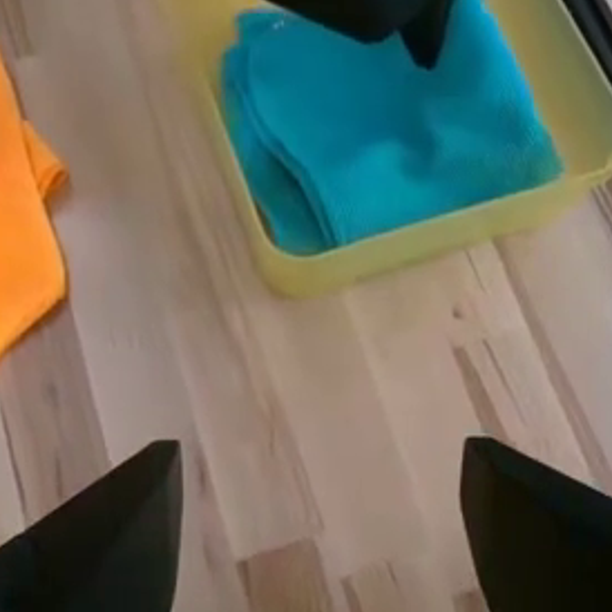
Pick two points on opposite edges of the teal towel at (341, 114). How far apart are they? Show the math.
Actual size ≈ 15.5 cm
Opposite edges: (236, 146), (514, 62)
Size in the image = sqrt((514 - 236)^2 + (146 - 62)^2) = 290 px
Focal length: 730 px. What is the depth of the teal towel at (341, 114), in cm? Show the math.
Depth = focal length * actual size / size in the image = 730 * 15.5 / 290 = 39.0 cm
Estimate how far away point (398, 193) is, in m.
0.384
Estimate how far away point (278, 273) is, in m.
0.357
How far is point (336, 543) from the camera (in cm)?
33.7
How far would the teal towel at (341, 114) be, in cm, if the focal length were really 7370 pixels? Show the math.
Depth = focal length * actual size / size in the image = 7370 * 15.5 / 290 = 393.9 cm
